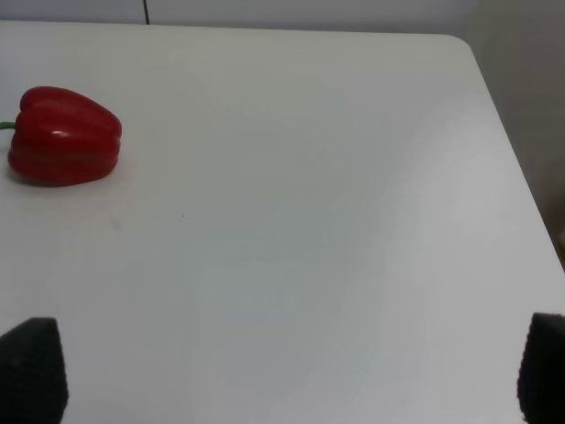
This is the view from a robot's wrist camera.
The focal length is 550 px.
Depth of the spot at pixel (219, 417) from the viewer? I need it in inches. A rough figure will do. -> Maybe 15 in.
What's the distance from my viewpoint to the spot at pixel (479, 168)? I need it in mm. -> Around 547 mm.
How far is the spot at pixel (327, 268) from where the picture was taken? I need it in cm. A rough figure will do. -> Around 46 cm.
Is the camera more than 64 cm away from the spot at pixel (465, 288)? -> no
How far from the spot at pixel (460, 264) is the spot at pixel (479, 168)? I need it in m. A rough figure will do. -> I'd say 0.12 m.
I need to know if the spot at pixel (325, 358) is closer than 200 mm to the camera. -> no
